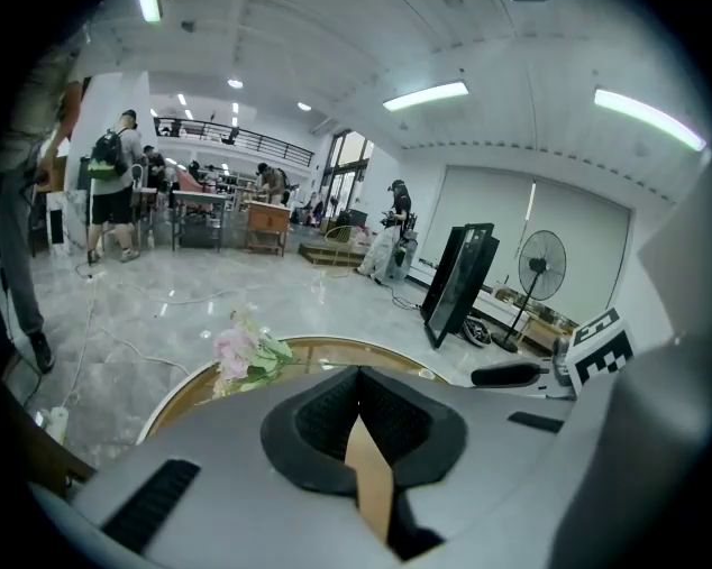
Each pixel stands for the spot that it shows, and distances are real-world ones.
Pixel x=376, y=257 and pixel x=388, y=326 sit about 1.36 meters from each other.
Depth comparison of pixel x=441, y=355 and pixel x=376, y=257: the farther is pixel x=376, y=257.
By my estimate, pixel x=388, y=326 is 1.39 meters from the camera.
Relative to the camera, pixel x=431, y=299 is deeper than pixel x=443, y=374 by 0.75 meters.
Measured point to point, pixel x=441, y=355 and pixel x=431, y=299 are 0.68 meters apart.
